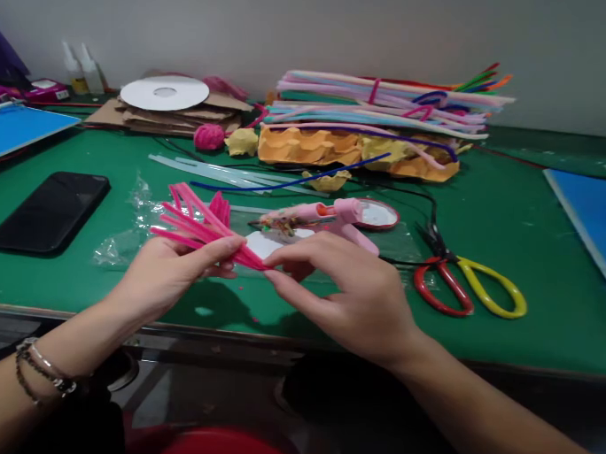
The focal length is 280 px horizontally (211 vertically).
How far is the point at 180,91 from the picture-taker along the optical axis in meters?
0.466

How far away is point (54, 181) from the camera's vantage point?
290mm

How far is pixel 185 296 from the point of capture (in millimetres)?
252

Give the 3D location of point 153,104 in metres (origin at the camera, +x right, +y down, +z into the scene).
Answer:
(-0.236, -0.265, 0.427)

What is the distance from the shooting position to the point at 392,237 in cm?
40.6

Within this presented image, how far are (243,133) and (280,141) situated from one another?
57 mm

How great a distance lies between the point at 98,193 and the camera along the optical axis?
300 mm

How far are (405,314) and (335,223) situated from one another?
0.469 feet

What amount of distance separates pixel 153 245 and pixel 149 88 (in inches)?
18.00

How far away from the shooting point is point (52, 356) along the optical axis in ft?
0.425

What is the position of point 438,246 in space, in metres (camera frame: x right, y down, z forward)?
(0.150, 0.033, 0.401)

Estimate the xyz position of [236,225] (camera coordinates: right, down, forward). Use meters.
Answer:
(-0.080, -0.004, 0.341)

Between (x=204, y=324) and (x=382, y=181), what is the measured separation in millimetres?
384

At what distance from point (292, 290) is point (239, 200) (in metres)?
0.242

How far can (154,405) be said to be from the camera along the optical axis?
645 millimetres

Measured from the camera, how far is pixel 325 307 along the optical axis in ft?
0.594

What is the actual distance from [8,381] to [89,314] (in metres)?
0.067

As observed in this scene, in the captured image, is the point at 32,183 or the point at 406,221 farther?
the point at 406,221

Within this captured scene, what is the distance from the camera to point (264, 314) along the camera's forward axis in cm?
25.7
